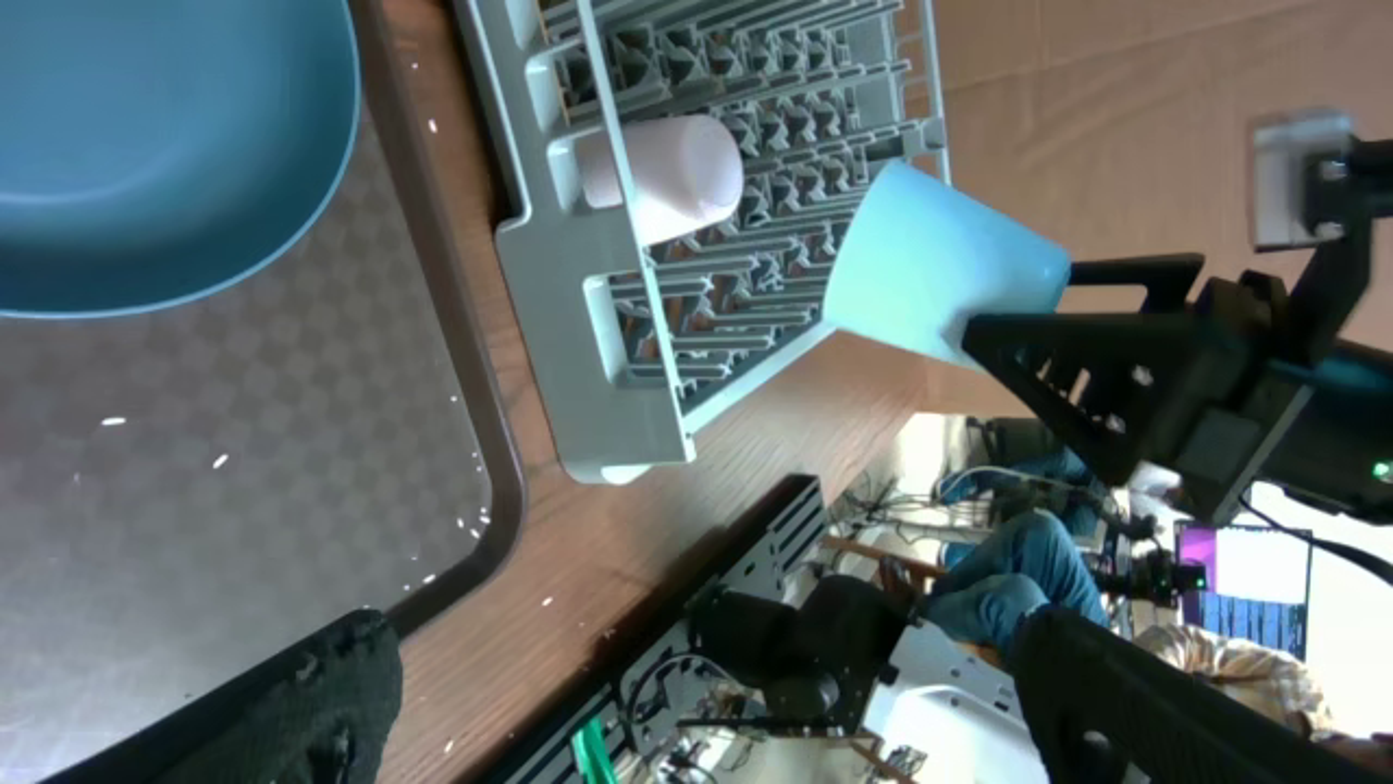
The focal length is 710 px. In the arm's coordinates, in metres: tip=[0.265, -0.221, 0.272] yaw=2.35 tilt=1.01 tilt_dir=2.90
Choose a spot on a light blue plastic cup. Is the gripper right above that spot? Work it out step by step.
Light blue plastic cup: pixel (941, 262)
Spot straight below the gripper: (94, 480)
Gap right in the picture ≈ 0.203 m
Gap up in the picture ≈ 0.086 m
Picture right, in the arm's axes = (cos(yaw), sin(yaw)) = (cos(2.35), sin(2.35)) = (-0.703, 0.711)
Picture up, in the arm's axes = (-sin(yaw), cos(yaw)) = (-0.711, -0.703)
Move = gap right * picture right + gap up * picture up = 0.203 * (-0.703, 0.711) + 0.086 * (-0.711, -0.703) = (-0.204, 0.084) m
Goal = tip + move = (0.265, -0.221) + (-0.204, 0.084) = (0.061, -0.137) m
Length of the move = sqrt((-0.204)^2 + 0.084^2) = 0.221 m
Lined up (within 0.02 m)? 0.221 >= 0.02, so no
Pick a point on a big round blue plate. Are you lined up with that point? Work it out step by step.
Big round blue plate: pixel (181, 99)
Spot straight below the gripper: (94, 480)
Gap right in the picture ≈ 0.025 m
Gap up in the picture ≈ 0.149 m
Picture right, in the arm's axes = (cos(yaw), sin(yaw)) = (cos(2.35), sin(2.35)) = (-0.703, 0.711)
Picture up, in the arm's axes = (-sin(yaw), cos(yaw)) = (-0.711, -0.703)
Move = gap right * picture right + gap up * picture up = 0.025 * (-0.703, 0.711) + 0.149 * (-0.711, -0.703) = (-0.124, -0.087) m
Goal = tip + move = (0.265, -0.221) + (-0.124, -0.087) = (0.141, -0.308) m
Length of the move = sqrt((-0.124)^2 + (-0.087)^2) = 0.151 m
Lined up (within 0.02 m)? 0.151 >= 0.02, so no
